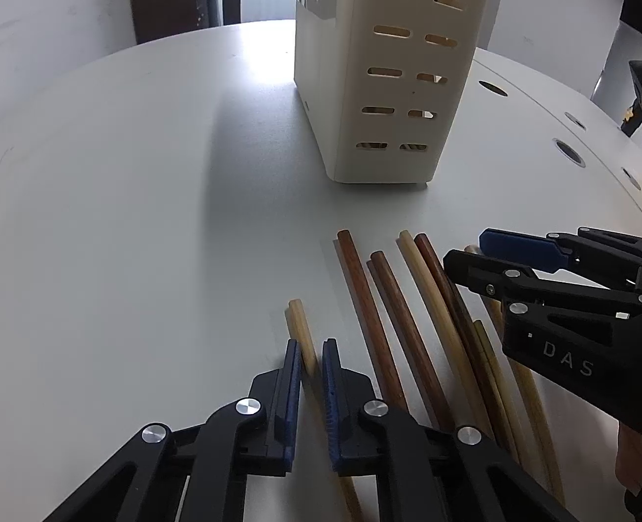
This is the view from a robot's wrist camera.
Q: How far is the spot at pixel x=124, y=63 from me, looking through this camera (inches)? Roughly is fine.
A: Somewhere near 16 in.
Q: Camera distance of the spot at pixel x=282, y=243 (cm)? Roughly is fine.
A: 16 cm, roughly.
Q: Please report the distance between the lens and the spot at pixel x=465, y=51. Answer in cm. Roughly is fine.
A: Its depth is about 12 cm.
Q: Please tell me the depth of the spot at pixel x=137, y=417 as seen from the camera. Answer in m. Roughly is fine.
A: Around 0.10 m.
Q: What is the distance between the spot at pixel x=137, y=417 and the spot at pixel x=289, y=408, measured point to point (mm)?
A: That's roughly 74 mm.
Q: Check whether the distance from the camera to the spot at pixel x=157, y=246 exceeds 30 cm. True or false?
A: false
